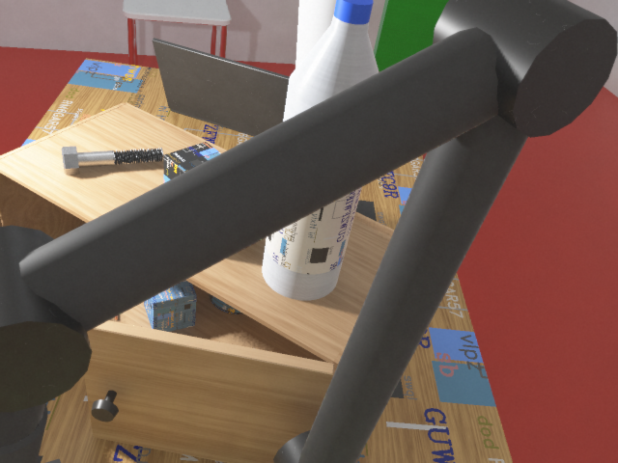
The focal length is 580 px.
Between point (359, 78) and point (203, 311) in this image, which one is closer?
point (359, 78)

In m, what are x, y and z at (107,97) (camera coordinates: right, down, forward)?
(-0.457, -0.303, 1.312)

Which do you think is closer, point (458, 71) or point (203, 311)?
point (458, 71)

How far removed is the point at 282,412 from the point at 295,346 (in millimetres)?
225

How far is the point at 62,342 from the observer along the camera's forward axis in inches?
10.74

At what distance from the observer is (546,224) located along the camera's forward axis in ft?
8.015

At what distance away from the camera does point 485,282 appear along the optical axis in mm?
2090

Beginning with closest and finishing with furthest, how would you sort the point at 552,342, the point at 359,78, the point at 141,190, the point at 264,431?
1. the point at 359,78
2. the point at 264,431
3. the point at 141,190
4. the point at 552,342

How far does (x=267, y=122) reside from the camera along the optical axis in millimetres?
1222

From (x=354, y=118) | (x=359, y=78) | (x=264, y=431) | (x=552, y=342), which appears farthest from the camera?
(x=552, y=342)

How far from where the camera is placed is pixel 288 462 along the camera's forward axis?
550 millimetres

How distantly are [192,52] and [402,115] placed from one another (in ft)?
3.066

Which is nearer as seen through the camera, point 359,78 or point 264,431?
point 359,78

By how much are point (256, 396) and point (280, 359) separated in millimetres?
62

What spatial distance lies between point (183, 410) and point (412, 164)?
83.5cm

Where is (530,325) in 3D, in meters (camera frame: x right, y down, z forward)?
(0.748, 0.318, 1.952)

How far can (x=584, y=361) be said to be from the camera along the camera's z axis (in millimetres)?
1864

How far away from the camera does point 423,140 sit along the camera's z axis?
0.952ft

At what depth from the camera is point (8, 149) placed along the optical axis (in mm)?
2256

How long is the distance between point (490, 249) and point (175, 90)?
1459 millimetres

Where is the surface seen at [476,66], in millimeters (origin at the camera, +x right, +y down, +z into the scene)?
(82, -81, 284)

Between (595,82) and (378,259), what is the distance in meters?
0.427

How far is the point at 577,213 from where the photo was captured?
2.547 m
